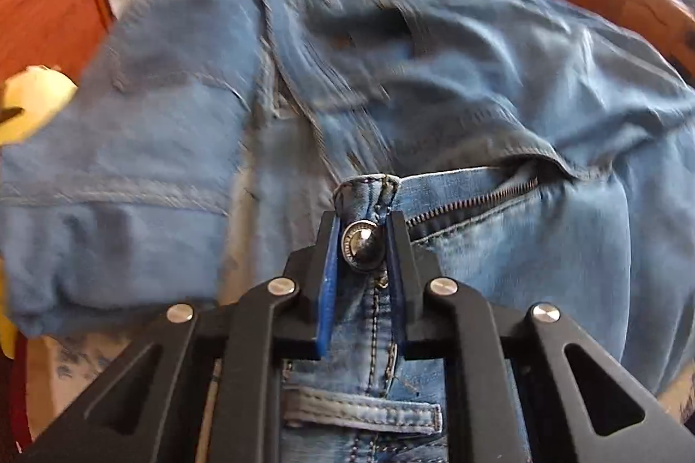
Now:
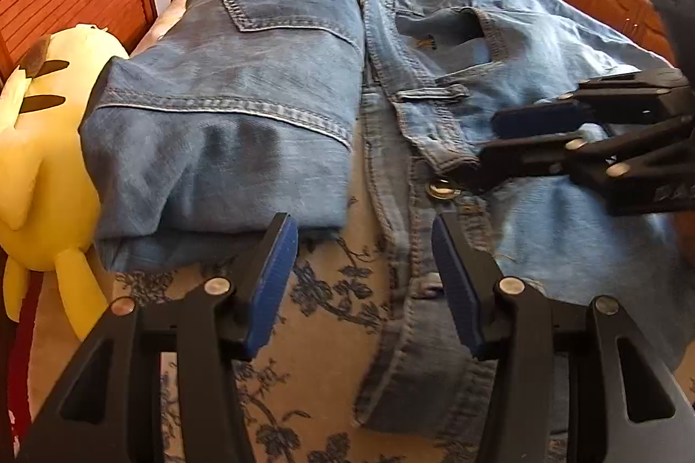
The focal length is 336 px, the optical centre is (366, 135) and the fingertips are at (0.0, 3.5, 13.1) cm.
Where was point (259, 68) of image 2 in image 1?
[115, 142]
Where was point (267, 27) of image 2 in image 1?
[140, 84]
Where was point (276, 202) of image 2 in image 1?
[137, 282]
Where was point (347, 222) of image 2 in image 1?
[221, 291]
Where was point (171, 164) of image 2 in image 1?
[44, 255]
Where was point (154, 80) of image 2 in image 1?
[33, 168]
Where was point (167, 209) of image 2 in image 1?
[59, 289]
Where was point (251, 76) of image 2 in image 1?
[107, 152]
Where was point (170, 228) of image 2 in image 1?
[69, 303]
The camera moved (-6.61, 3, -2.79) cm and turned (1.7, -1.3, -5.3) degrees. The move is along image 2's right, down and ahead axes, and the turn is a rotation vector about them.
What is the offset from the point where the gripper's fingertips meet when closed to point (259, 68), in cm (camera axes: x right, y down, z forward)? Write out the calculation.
Match in image 1: (115, 142)
Lens distortion: too large to triangulate
Depth by eye ≈ 16.1 cm
Right of the camera ≈ -5.3 cm
Down from the camera ≈ -3.3 cm
Offset = (right, down, depth) - fingertips = (-5.3, -3.3, 16.1) - (0.0, 3.5, 13.1) = (-5.3, -6.8, 3.0) cm
Between the fingers? no
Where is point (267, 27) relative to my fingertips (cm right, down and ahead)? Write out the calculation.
Match in image 1: (140, 84)
Lens distortion: too large to triangulate
Depth by eye ≈ 20.0 cm
Right of the camera ≈ -6.3 cm
Down from the camera ≈ -6.9 cm
Offset = (right, down, depth) - fingertips = (-6.3, -6.9, 20.0) - (0.0, 3.5, 13.1) = (-6.3, -10.4, 6.9) cm
Between the fingers? no
